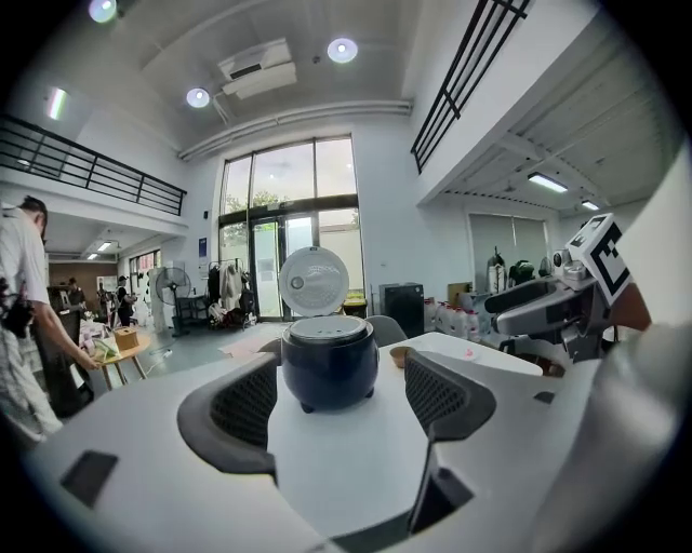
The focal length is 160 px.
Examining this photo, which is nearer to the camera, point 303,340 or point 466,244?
point 303,340

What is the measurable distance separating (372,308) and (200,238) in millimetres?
4958

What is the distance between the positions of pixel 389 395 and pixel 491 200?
192.13 inches

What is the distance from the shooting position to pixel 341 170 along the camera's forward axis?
378.3 cm

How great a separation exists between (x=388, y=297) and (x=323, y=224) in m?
2.39

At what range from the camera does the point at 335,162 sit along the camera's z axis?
379.4 cm

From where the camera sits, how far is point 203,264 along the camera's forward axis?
3.66 m

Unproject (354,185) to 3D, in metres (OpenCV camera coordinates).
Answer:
(0.206, -2.190, 3.758)

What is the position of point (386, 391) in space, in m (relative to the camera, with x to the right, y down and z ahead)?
(0.138, 0.400, 0.477)

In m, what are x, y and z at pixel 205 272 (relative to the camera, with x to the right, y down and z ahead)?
(-3.780, -0.025, 3.656)

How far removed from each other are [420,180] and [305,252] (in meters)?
3.57

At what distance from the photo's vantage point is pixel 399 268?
3.41 meters

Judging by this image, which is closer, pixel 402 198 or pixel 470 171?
pixel 470 171

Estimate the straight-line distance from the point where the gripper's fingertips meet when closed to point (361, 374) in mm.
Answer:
379

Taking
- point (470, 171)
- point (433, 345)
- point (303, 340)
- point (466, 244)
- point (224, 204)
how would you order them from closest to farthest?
1. point (303, 340)
2. point (433, 345)
3. point (470, 171)
4. point (466, 244)
5. point (224, 204)

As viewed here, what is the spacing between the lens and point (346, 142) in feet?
12.35

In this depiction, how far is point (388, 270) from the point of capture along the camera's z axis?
343.4 centimetres

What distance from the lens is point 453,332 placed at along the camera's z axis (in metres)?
2.46

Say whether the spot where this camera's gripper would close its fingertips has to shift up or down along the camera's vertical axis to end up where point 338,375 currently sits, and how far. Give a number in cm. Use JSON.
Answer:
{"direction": "down", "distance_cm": 21.1}

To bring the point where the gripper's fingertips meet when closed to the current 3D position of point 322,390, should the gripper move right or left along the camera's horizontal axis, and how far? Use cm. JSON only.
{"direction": "left", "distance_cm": 6.9}

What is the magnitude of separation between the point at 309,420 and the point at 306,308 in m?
0.39

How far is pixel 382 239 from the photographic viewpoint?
3440 mm

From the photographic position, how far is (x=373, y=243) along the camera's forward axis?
346.3 cm

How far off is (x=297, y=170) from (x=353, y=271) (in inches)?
121.89

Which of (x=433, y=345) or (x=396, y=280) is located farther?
(x=396, y=280)

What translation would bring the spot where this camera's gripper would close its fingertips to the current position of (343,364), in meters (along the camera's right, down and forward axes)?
(-0.014, 0.182, 0.281)

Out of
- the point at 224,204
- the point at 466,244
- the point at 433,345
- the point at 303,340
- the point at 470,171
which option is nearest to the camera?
the point at 303,340
